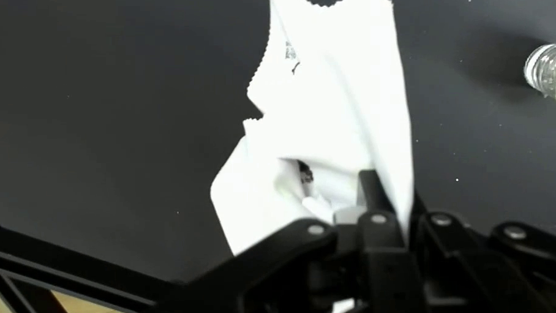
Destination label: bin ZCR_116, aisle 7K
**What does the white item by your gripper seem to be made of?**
Soft fabric

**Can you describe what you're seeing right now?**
A white cloth with a few dark marks is at my black gripper over a dark surface, with part of a clear, shiny object at the right edge.

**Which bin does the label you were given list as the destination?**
The label lists bin ZCR_116.

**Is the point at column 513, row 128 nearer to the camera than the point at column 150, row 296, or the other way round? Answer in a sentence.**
The point at column 150, row 296 is closest.

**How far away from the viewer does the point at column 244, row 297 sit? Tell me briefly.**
0.095 meters.

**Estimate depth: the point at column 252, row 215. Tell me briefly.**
Roughly 0.203 meters.

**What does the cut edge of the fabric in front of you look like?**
It has a small zigzag, serrated edge.

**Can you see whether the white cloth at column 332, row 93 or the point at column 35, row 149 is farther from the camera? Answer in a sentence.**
The more distant is the point at column 35, row 149.

